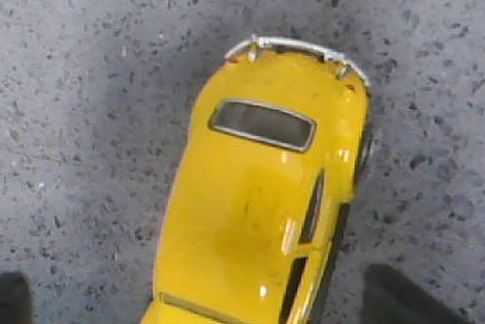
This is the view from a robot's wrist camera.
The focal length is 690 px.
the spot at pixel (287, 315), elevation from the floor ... 25 millimeters
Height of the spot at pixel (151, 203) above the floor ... 0 millimeters
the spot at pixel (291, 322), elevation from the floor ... 25 millimeters
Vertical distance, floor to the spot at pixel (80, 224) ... 0 millimeters
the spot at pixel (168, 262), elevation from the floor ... 37 millimeters
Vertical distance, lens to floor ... 193 millimeters
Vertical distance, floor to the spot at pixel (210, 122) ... 29 millimeters
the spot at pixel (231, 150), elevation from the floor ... 34 millimeters
